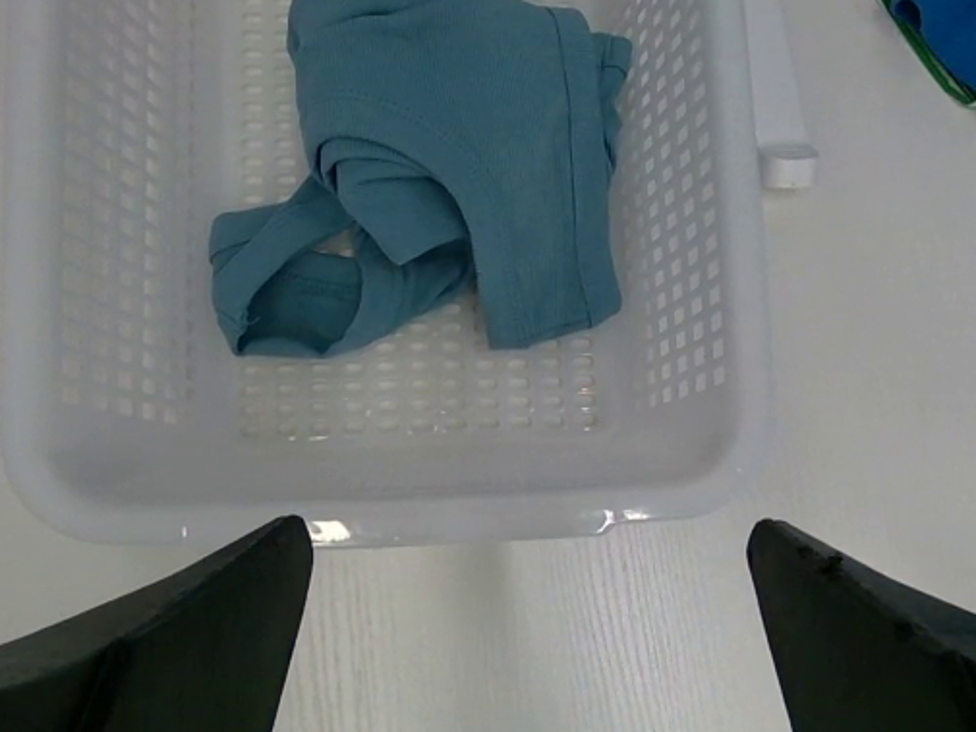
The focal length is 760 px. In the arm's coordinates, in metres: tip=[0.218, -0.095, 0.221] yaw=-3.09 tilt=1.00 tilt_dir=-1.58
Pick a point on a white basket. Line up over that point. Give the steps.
White basket: at (149, 122)
Spot straight below the gripper: (508, 539)
Offset right in the picture ≈ -0.156 m
Offset up in the picture ≈ 0.177 m
Picture right, in the arm's axes = (cos(yaw), sin(yaw)) = (cos(-3.09), sin(-3.09)) = (-0.999, -0.052)
Picture up, in the arm's axes = (-sin(yaw), cos(yaw)) = (0.052, -0.999)
Move = offset right × picture right + offset up × picture up = -0.156 × (-0.999, -0.052) + 0.177 × (0.052, -0.999) = (0.165, -0.169) m
New position = tip + move = (0.218, -0.095) + (0.165, -0.169) = (0.383, -0.264) m
Distance to move = √(0.165² + (-0.169)²) = 0.236 m
Lined up before moving (within 0.02 m)? 0.236 ≥ 0.02, so no
